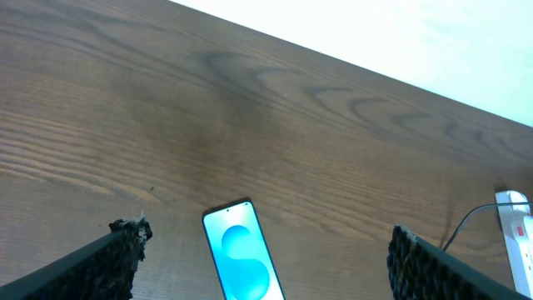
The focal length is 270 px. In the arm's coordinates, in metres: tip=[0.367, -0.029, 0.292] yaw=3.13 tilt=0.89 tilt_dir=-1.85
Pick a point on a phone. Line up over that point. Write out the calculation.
Phone: at (231, 227)
Spot straight below the gripper: (196, 257)
Gap right in the picture ~ 0.044 m
Gap up in the picture ~ 0.040 m
Picture right, in the arm's axes = (cos(yaw), sin(yaw)) = (cos(3.13), sin(3.13)) = (-1.000, 0.012)
Picture up, in the arm's axes = (-sin(yaw), cos(yaw)) = (-0.012, -1.000)
Move = gap right * picture right + gap up * picture up = 0.044 * (-1.000, 0.012) + 0.040 * (-0.012, -1.000) = (-0.044, -0.039) m
New position = tip + move = (0.367, -0.029) + (-0.044, -0.039) = (0.323, -0.068) m
Length of the move = sqrt((-0.044)**2 + (-0.039)**2) = 0.059 m
Already lined up (within 0.02 m)? 0.059 >= 0.02, so no
